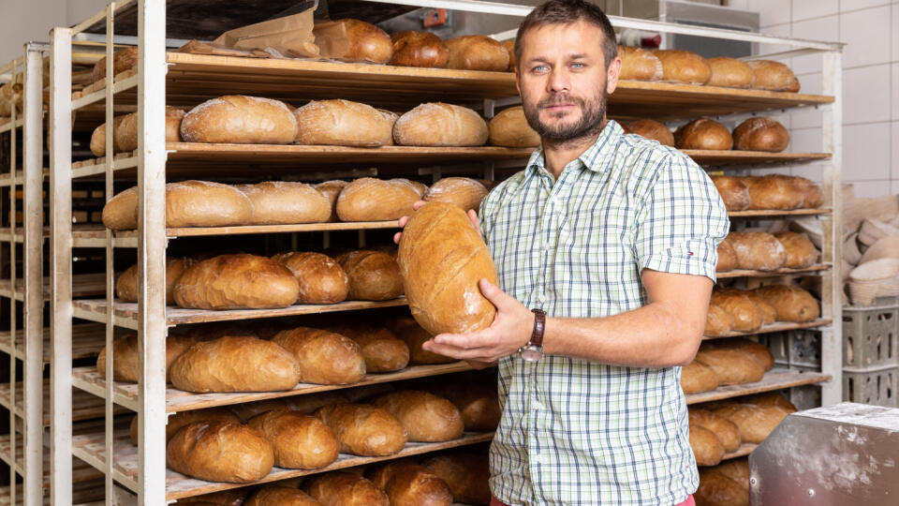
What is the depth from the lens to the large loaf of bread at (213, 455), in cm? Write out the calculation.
Edges: (166, 450), (274, 456)
Actual size across the view ≈ 31.0 cm
Apparent size = √((274 − 166)² + (456 − 450)²) = 108 px
Focal length ≈ 860 px
Depth = focal length × actual size ÷ apparent size = 860 × 31.0 ÷ 108 = 246.9 cm
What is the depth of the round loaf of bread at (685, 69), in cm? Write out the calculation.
Edges: (652, 52), (711, 77)
Actual size across the view ≈ 26.1 cm
Apparent size = √((711 − 652)² + (77 − 52)²) = 64 px
Depth = focal length × actual size ÷ apparent size = 860 × 26.1 ÷ 64 = 350.7 cm
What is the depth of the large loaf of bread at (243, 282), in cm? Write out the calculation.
Edges: (173, 289), (299, 287)
Actual size across the view ≈ 37.3 cm
Apparent size = √((299 − 173)² + (289 − 287)²) = 126 px
Depth = focal length × actual size ÷ apparent size = 860 × 37.3 ÷ 126 = 254.6 cm
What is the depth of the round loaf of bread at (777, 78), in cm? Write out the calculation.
Edges: (753, 82), (800, 85)
Actual size across the view ≈ 21.3 cm
Apparent size = √((800 − 753)² + (85 − 82)²) = 47 px
Depth = focal length × actual size ÷ apparent size = 860 × 21.3 ÷ 47 = 389.7 cm
